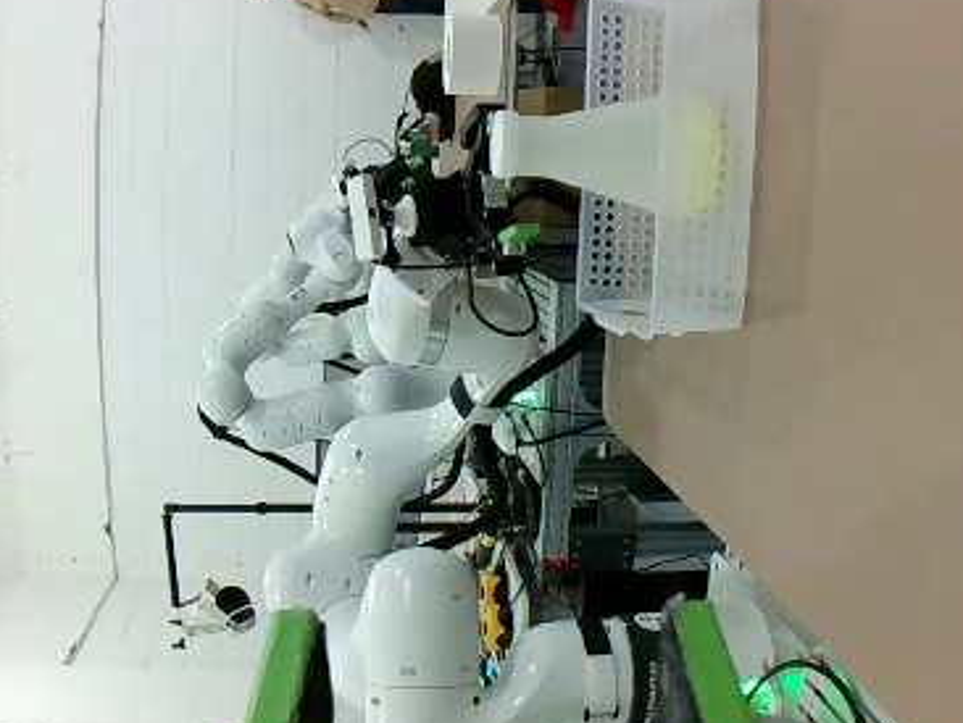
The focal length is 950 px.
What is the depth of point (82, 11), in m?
4.228
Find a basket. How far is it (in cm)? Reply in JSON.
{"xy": [666, 293], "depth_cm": 70.1}
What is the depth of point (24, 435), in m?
4.664
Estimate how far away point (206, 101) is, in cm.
449.2
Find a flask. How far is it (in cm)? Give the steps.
Pixel: (598, 148)
Edge pixels: (493, 157), (722, 157)
Apparent span = 722 − 493 = 229 px
Real span ≈ 17.5 cm
Distance from the camera = focal length × real span ÷ apparent span = 950 × 17.5 ÷ 229 = 72.6 cm
